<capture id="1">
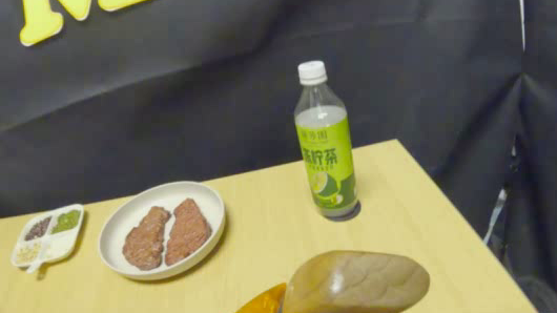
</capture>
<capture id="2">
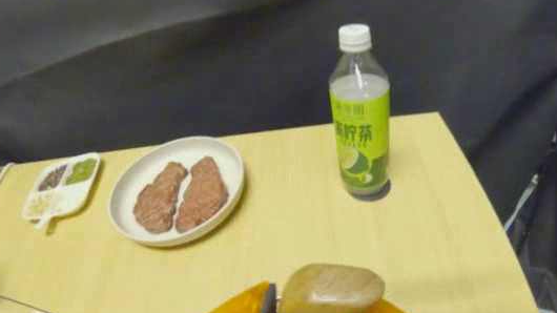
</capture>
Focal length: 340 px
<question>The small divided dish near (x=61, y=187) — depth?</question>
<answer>49.7 cm</answer>
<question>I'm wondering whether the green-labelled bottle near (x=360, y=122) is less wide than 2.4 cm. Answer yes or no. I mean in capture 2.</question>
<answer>No</answer>
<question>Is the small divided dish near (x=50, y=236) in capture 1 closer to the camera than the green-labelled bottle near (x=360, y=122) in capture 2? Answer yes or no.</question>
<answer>No</answer>
